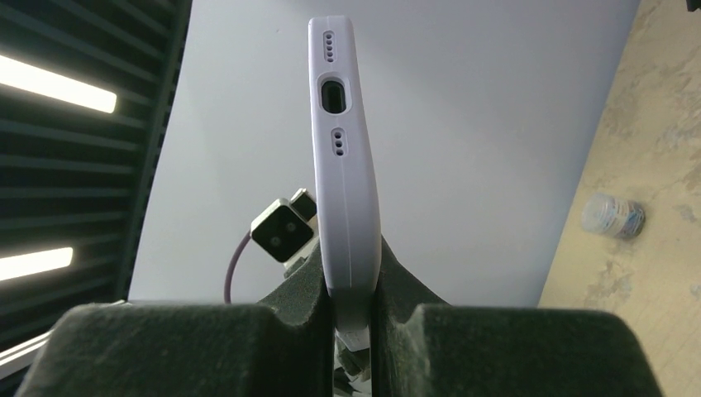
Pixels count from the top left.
[request] Estimate the distance between the camera and the surface at column 131, row 100.
[reply] It's roughly 2.68 m from the lens.
[request] What's the range from the camera to the surface at column 291, row 96?
[reply] The camera is 0.80 m from the surface at column 291, row 96.
[request] Say how far the surface at column 131, row 100 is from the surface at column 305, row 380.
[reply] 3.23 m
[request] Calculate the distance from the surface at column 61, row 64 to the surface at column 102, row 63.
[reply] Approximately 0.27 m.
[request] need distance the surface at column 288, row 178 to the surface at column 38, row 137
[reply] approx 2.22 m
[request] Is it the surface at column 305, row 380 or the surface at column 61, row 64 that's farther from the camera?
[reply] The surface at column 61, row 64 is farther.
